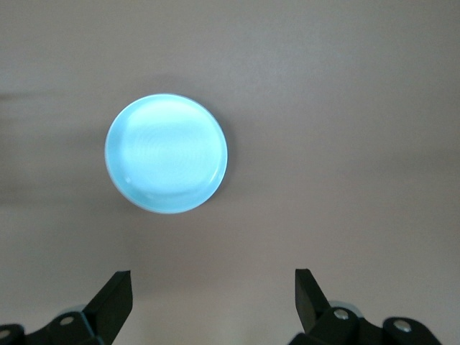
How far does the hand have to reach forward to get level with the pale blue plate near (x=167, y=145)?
Approximately 284 millimetres.
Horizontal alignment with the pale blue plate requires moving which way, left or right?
Left.
